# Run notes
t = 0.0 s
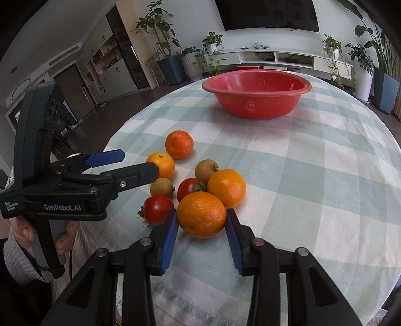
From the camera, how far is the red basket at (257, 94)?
16.2cm.
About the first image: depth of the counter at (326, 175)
13.3cm.
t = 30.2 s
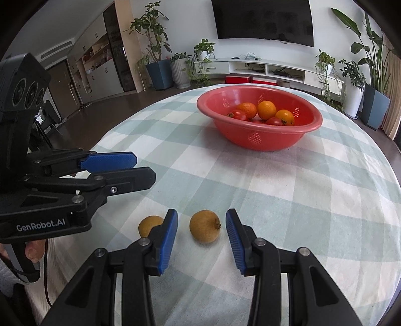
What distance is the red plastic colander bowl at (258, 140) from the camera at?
17.4cm.
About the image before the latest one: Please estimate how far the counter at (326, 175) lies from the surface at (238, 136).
13.4cm.
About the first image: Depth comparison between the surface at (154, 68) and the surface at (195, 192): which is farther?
The surface at (154, 68).
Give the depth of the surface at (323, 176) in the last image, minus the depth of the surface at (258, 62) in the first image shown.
-137.4cm.
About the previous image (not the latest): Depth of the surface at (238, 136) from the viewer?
21.6cm.
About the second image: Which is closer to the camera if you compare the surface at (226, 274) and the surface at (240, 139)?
The surface at (226, 274).
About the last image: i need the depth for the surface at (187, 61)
184.0cm.
